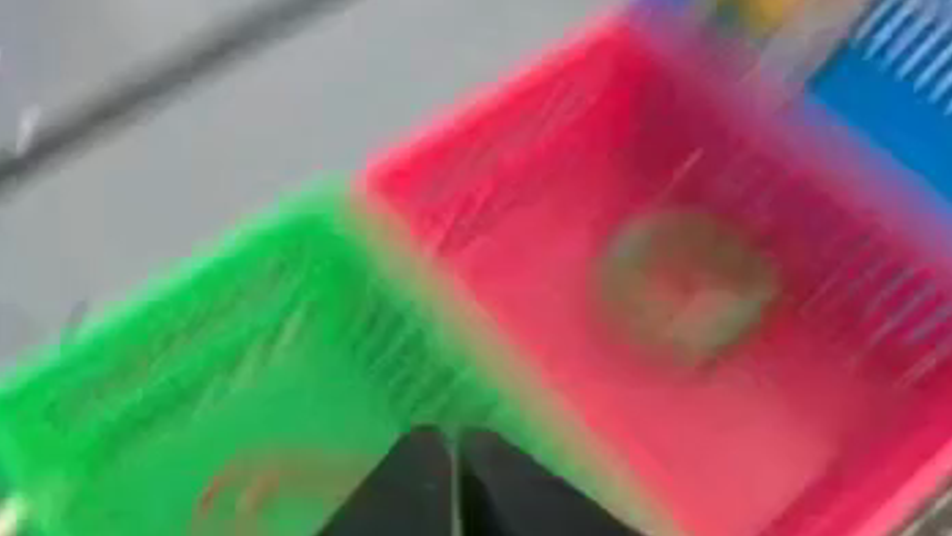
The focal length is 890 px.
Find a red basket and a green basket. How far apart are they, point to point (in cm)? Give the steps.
Red basket: pixel (789, 444), depth ≈ 25.9 cm
Green basket: pixel (181, 438), depth ≈ 26.8 cm
Difference across the image ≈ 18.0 cm
Depth difference = 26.8 − 25.9 = 0.9 cm
Distance = √(difference across the image² + depth difference²) = √(18.0² + 0.9²) = 18.0 cm
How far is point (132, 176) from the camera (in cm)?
156.8
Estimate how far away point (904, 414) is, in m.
0.25
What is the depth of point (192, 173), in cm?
156.4
